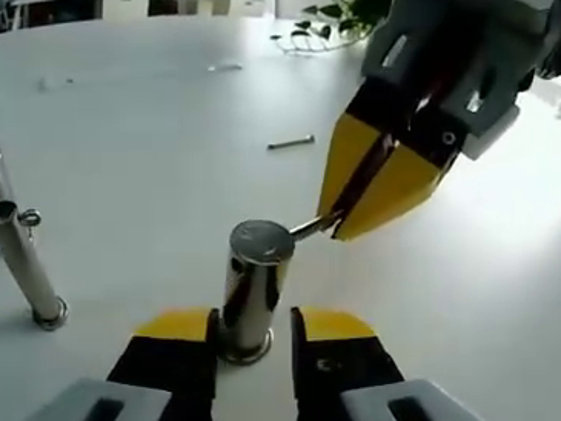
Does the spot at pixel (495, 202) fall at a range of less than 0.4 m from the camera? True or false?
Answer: True.
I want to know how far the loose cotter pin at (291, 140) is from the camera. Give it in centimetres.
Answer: Roughly 29.9 cm.
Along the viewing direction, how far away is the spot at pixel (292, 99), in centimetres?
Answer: Roughly 39.0 cm.
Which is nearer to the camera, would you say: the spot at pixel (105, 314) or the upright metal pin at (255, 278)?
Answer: The upright metal pin at (255, 278).
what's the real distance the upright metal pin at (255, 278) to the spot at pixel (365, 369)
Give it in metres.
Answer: Roughly 0.041 m.
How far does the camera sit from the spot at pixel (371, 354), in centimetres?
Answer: Roughly 7.9 cm.
